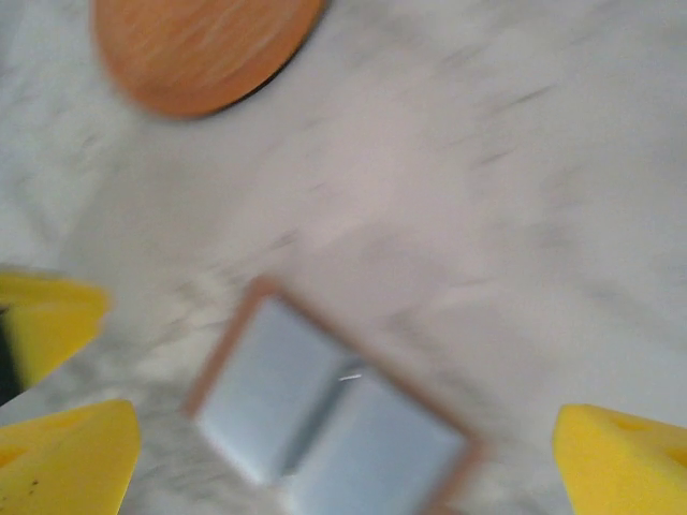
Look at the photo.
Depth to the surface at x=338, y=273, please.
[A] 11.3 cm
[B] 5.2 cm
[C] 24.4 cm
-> C
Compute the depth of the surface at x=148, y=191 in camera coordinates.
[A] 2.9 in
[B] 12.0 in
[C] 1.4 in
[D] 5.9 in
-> B
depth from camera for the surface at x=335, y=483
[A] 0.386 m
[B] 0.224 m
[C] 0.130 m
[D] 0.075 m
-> B
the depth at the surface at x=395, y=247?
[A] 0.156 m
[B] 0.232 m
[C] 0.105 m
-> B
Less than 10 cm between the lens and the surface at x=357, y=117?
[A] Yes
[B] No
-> B
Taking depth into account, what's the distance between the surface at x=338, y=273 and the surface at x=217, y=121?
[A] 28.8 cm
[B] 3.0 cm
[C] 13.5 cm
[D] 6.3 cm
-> C
